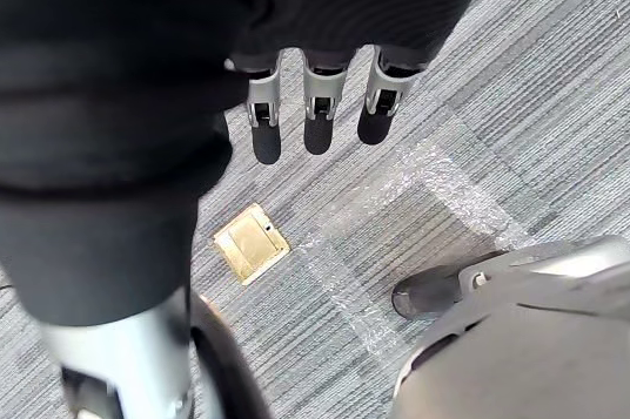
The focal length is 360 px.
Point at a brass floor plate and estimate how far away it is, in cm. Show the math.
Location: (250, 243)
Edges: (232, 220), (268, 268)
Size in the image = √((268 − 232)² + (268 − 220)²) = 60 px
Actual size ≈ 10.3 cm
Distance = focal length × actual size / size in the image = 360 × 10.3 / 60 = 61.8 cm
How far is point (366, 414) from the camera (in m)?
0.544
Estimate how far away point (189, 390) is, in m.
0.073
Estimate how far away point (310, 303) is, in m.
0.581
